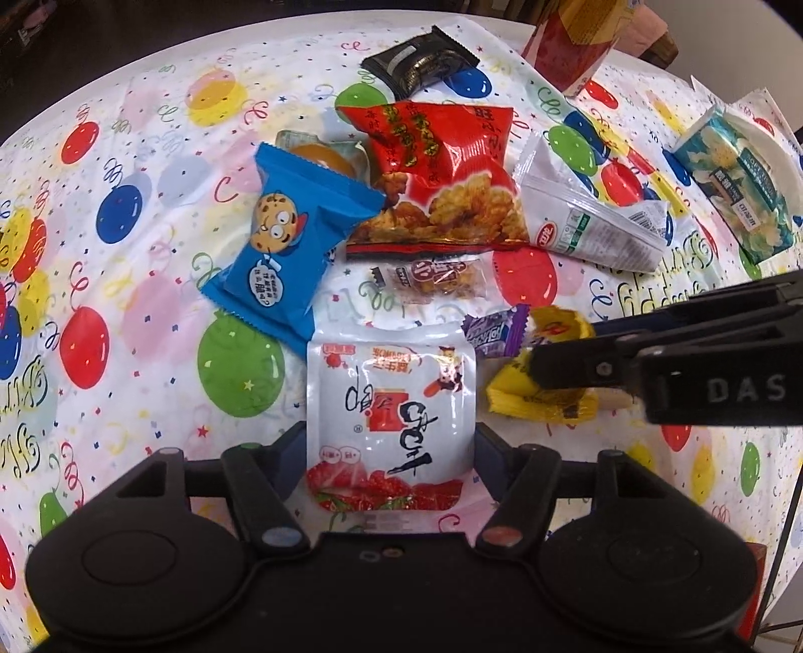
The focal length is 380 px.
To grasp the white strawberry pouch, the gripper must open about seven centimetres.
Between the balloon tablecloth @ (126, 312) and the white strawberry pouch, the one more in the foreground is the white strawberry pouch.
